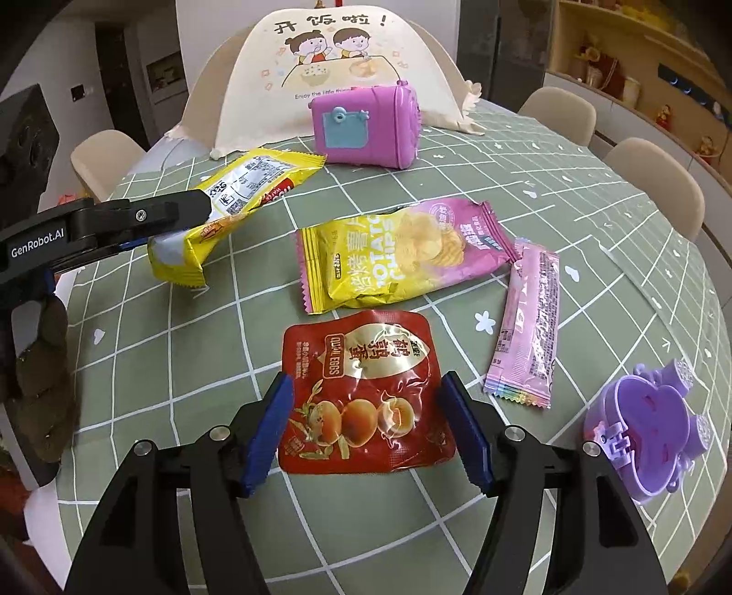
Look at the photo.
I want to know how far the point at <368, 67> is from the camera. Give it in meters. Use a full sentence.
The distance from the camera to the point at <368, 67> is 0.295 m.

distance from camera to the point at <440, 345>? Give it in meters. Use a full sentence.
The point at <440, 345> appears at a camera distance of 0.138 m.

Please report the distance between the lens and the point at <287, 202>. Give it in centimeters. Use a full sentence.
Along the camera's viewing axis, the point at <287, 202> is 21.6 cm out.

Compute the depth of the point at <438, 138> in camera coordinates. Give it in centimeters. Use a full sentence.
The range from the camera to the point at <438, 138> is 31.5 cm.

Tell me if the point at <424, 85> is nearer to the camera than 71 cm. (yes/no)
Yes.

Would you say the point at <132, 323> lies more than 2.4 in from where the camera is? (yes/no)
Yes.

